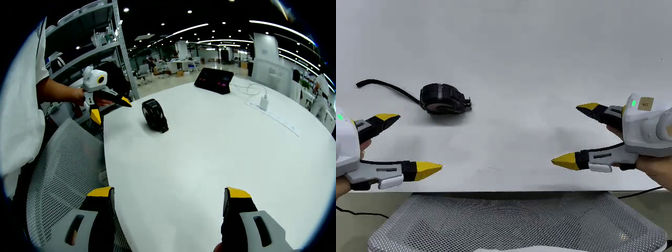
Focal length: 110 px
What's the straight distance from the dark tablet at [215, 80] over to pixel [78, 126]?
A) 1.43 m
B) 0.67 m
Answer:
B
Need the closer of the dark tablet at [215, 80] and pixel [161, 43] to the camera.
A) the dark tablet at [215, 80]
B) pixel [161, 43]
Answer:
A
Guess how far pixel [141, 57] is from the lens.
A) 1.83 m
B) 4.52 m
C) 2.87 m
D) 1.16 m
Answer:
B
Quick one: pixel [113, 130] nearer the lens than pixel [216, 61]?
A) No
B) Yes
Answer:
B
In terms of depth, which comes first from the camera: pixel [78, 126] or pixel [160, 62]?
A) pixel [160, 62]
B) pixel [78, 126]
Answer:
B
